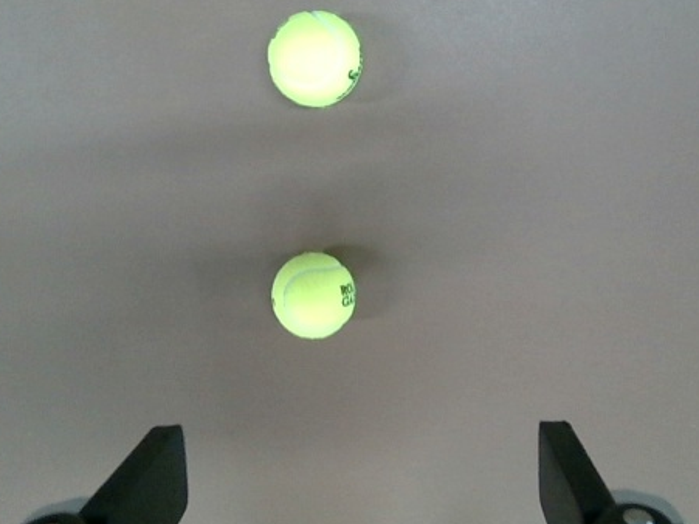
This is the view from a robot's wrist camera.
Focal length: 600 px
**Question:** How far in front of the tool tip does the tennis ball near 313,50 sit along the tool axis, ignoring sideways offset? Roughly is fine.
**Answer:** 0.26 metres in the pointing direction.

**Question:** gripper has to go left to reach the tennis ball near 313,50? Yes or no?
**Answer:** Yes.

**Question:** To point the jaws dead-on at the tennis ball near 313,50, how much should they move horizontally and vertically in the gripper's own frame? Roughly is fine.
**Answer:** Shift 0.05 metres left and 0.14 metres up.

